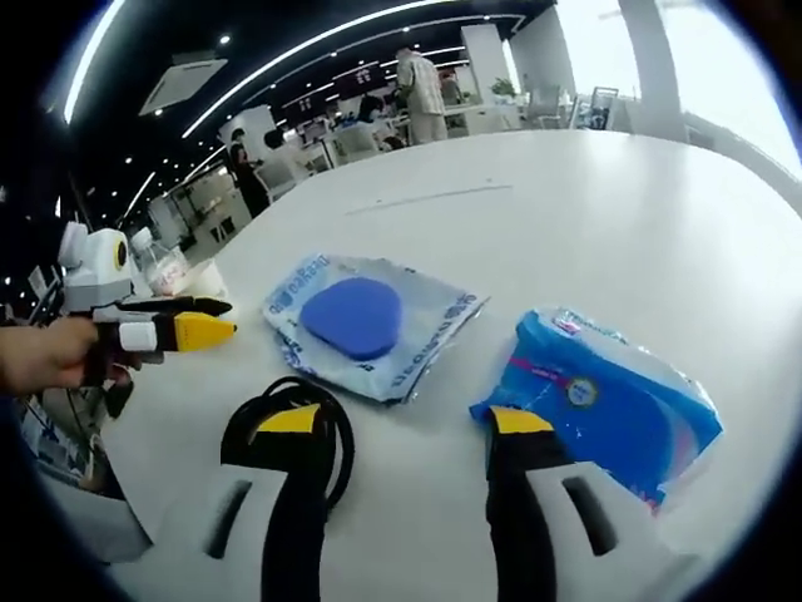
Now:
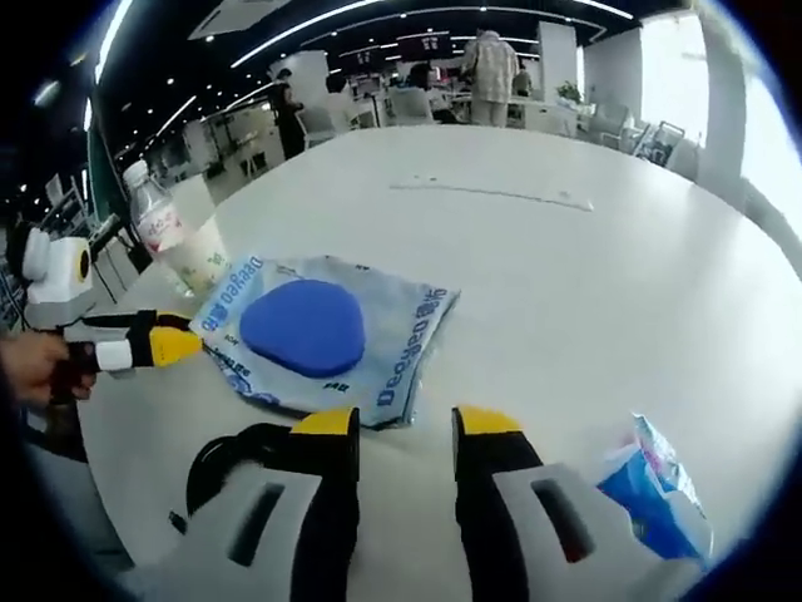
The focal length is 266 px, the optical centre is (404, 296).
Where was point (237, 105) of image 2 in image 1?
[195, 175]
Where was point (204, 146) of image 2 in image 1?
[172, 220]
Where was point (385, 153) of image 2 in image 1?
[339, 191]
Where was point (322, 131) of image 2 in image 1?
[282, 183]
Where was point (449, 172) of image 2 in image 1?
[392, 192]
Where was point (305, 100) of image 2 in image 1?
[261, 157]
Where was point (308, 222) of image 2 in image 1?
[287, 258]
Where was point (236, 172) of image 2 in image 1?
[208, 240]
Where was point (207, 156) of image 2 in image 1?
[176, 230]
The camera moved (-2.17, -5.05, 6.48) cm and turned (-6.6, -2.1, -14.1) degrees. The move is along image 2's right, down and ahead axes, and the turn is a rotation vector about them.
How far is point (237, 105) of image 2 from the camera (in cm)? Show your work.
Same point in image 1: (195, 175)
Lens distortion: too large to triangulate
Depth by eye ≈ 348.6 cm
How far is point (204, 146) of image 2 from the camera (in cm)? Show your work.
Same point in image 1: (172, 220)
Lens distortion: too large to triangulate
Depth by eye ≈ 350.4 cm
